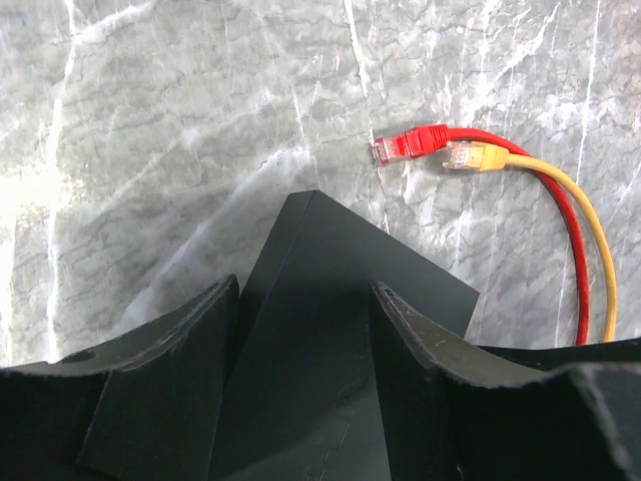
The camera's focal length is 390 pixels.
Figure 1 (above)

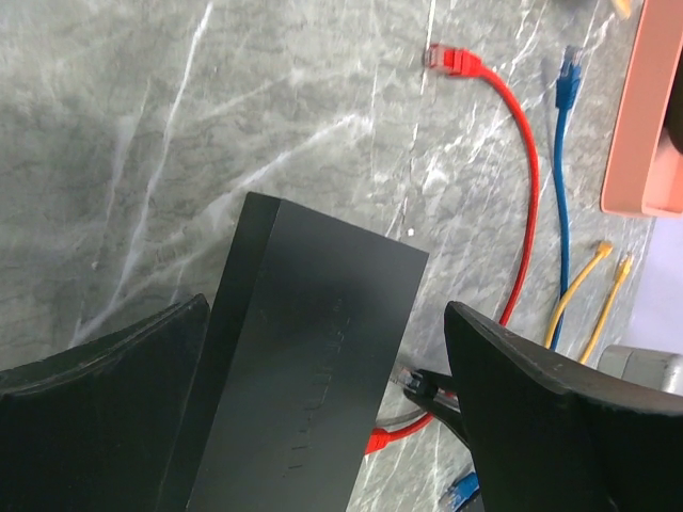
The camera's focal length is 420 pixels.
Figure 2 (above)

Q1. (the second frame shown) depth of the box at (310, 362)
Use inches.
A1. 7.2 in

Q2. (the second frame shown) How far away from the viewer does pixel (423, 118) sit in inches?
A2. 9.1 in

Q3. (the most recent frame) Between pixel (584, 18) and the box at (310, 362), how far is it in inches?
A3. 13.8 in

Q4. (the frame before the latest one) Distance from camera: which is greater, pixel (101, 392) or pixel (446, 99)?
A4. pixel (446, 99)

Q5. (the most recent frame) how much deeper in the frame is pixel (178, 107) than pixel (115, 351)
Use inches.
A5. 2.1 in

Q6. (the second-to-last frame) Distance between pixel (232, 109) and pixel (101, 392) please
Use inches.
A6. 4.7 in

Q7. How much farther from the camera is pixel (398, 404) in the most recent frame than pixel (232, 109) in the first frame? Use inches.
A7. 5.1 in

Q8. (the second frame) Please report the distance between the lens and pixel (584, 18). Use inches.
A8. 13.0 in

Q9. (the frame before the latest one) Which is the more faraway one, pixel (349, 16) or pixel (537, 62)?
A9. pixel (537, 62)

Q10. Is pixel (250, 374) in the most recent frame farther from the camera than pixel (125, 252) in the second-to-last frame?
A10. yes

